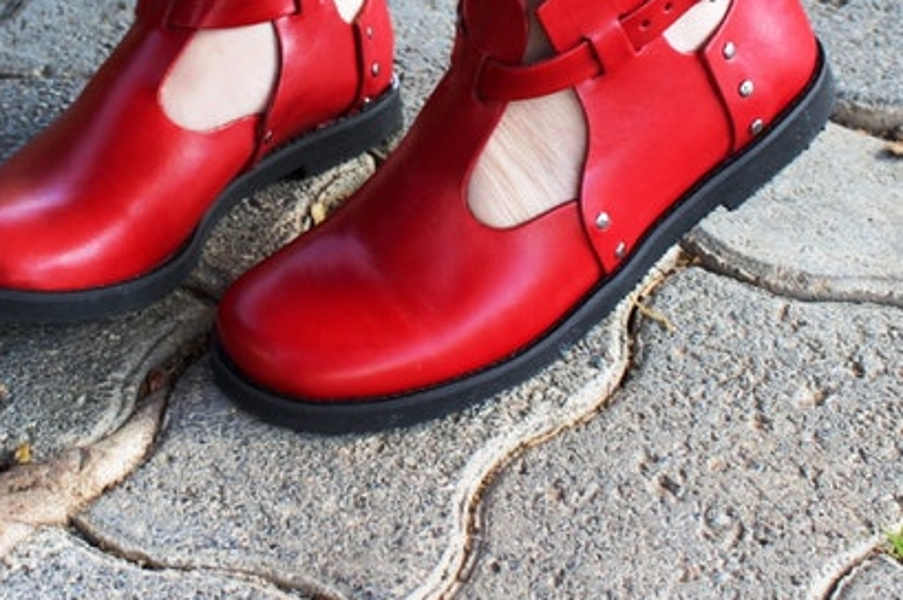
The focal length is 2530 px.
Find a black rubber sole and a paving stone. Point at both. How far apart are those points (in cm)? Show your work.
Black rubber sole: pixel (579, 320), depth ~ 88.9 cm
Paving stone: pixel (338, 488), depth ~ 85.7 cm
Difference across the image ~ 10.1 cm
Depth difference = 88.9 - 85.7 = 3.2 cm
Straight-line distance = sqrt(difference across the image**2 + depth difference**2) = sqrt(10.1**2 + 3.2**2) = 10.6 cm
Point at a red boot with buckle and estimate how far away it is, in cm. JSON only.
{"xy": [559, 265], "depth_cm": 87.9}
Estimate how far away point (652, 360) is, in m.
0.90
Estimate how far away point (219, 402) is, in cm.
89.9
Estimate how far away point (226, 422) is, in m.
0.89
